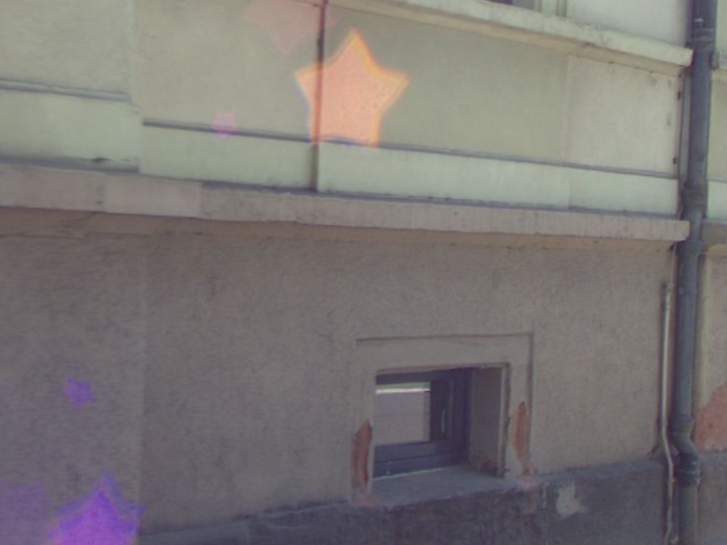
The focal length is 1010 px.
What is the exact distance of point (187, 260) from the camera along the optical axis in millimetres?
3379

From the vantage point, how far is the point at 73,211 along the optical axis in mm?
2597

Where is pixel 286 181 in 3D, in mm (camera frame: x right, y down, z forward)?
(-280, -320, 3674)

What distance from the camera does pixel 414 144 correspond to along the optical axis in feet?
13.4

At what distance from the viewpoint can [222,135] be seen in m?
3.50

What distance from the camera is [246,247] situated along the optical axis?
140 inches

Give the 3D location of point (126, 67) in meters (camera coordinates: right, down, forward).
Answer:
(-0.66, -0.56, 2.77)

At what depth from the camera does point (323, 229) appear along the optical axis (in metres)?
3.77

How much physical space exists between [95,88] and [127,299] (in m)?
0.78

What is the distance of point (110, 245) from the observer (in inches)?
106

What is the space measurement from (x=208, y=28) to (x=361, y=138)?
768 mm

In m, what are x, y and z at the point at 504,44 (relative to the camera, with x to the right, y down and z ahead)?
(0.57, -0.93, 4.46)

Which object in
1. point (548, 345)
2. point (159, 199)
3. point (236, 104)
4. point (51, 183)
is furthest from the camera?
point (548, 345)

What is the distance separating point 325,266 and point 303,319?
217 mm

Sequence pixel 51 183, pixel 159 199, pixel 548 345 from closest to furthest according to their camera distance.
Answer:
pixel 51 183, pixel 159 199, pixel 548 345

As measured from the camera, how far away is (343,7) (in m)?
3.82

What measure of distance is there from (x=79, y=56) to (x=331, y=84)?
1324 mm

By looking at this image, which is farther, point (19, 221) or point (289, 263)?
point (289, 263)

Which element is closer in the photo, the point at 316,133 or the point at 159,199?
the point at 159,199

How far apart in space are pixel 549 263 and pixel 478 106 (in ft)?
2.57

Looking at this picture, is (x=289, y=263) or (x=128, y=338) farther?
(x=289, y=263)

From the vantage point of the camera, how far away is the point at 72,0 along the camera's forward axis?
2647 millimetres

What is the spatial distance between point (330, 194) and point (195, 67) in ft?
2.15
